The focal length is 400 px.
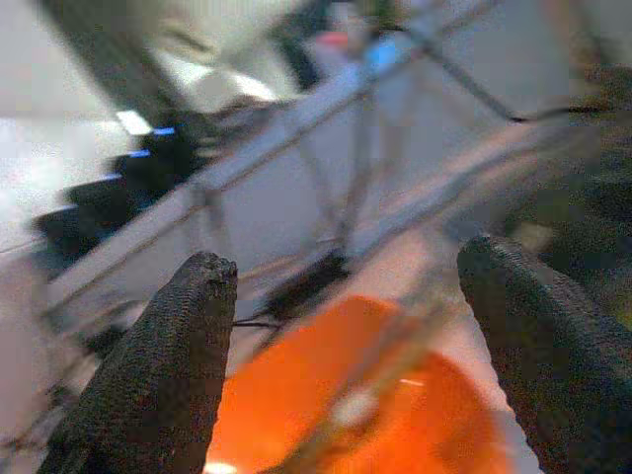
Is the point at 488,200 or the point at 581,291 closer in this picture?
the point at 581,291

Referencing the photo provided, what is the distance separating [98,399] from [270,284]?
21.33 inches

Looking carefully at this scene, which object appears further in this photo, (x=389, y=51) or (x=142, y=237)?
(x=142, y=237)

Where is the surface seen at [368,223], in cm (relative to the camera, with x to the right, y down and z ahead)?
(6.9, -2.0, 56.5)

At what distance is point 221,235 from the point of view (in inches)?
23.16

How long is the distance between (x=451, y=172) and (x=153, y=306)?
52.0cm

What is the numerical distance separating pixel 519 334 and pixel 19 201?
0.87 metres

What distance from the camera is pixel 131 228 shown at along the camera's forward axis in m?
0.59

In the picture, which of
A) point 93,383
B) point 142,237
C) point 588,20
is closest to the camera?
point 93,383

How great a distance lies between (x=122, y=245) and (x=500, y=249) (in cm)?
61.9

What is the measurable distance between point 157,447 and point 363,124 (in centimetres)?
49.5

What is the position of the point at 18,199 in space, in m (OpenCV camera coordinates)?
(-0.548, -0.070, 0.718)

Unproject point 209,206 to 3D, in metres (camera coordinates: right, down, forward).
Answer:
(-0.159, -0.045, 0.577)

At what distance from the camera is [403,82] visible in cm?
49.7

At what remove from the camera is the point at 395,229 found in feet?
1.83

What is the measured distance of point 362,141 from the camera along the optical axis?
0.52 m

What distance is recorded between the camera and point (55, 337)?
0.65m

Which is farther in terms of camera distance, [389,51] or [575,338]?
[389,51]

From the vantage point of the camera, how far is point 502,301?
84 mm

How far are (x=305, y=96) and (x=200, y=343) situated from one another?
1.580 feet

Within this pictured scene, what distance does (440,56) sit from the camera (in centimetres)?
48.4

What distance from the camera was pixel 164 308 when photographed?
0.07 m

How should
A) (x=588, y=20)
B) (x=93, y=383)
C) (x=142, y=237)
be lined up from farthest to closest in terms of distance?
(x=142, y=237)
(x=588, y=20)
(x=93, y=383)
